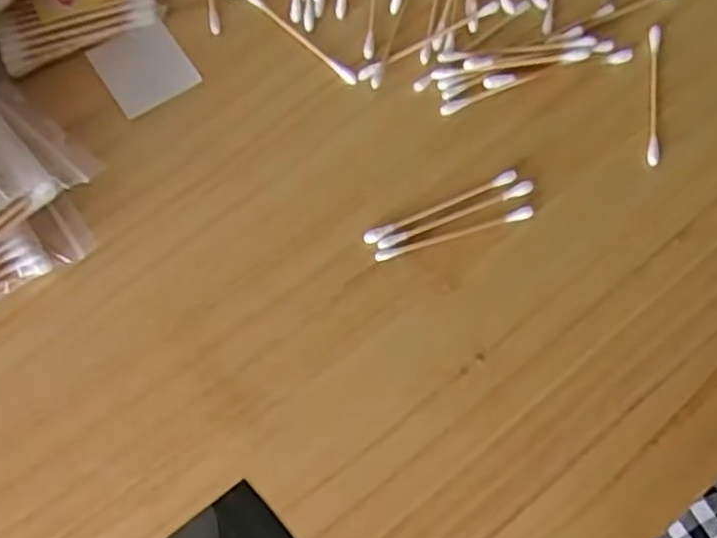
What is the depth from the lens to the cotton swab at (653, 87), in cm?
33.9
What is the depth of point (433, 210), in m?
0.320
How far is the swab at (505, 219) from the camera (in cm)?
31.9
